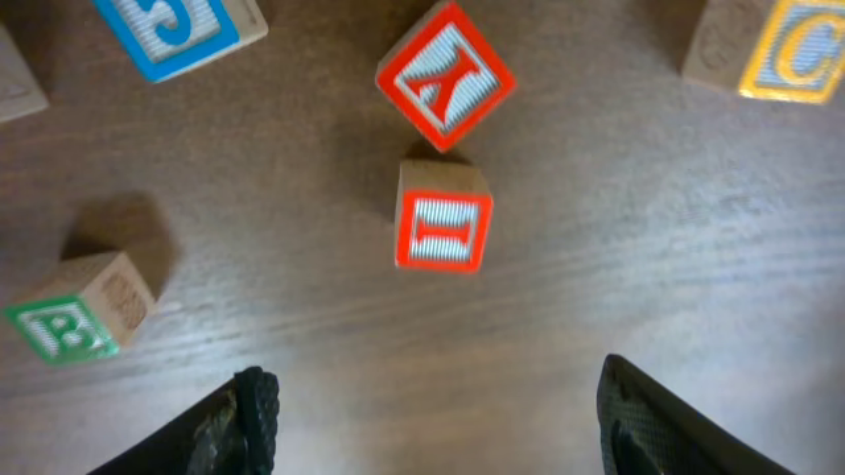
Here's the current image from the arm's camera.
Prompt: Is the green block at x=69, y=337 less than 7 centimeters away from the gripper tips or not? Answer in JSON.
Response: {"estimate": false}

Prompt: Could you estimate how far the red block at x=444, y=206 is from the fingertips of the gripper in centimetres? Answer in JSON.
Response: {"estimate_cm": 6.5}

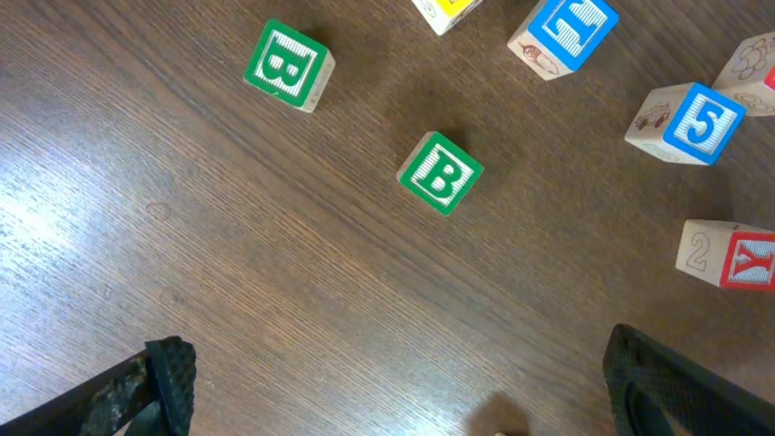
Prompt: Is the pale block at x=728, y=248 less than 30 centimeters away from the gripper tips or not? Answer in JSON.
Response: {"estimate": true}

